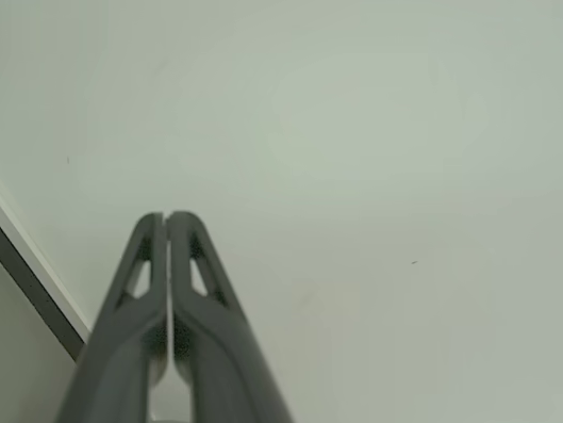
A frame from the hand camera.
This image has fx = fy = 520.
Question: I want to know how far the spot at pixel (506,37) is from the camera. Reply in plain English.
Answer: Measured from the camera, the spot at pixel (506,37) is 64 centimeters away.

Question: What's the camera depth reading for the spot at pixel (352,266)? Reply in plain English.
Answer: Looking through the camera, the spot at pixel (352,266) is about 81 centimeters away.

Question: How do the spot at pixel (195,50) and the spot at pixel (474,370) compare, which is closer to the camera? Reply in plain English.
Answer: Looking at the spot at pixel (195,50) and the spot at pixel (474,370), the camera sits closer to the spot at pixel (195,50).

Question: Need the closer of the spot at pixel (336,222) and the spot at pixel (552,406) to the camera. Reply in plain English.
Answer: From the camera's viewpoint, the closer of the spot at pixel (336,222) and the spot at pixel (552,406) is the spot at pixel (336,222).

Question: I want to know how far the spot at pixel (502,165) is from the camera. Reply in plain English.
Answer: Judging by eye, the spot at pixel (502,165) is 74 centimeters from the camera.

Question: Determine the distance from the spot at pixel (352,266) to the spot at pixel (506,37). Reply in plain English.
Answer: Measured in 3D, the distance from the spot at pixel (352,266) to the spot at pixel (506,37) is 36 centimeters.

